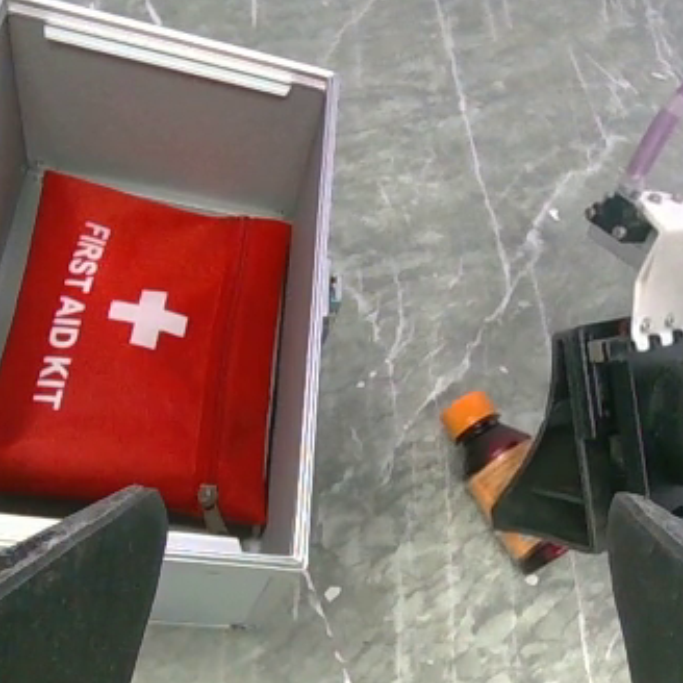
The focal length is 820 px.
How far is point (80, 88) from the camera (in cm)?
40.4
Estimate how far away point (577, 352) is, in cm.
34.6
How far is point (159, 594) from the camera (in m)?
0.329
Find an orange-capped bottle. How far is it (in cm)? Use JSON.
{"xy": [494, 448], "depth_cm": 43.3}
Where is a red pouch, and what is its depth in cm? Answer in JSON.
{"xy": [134, 377], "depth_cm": 38.1}
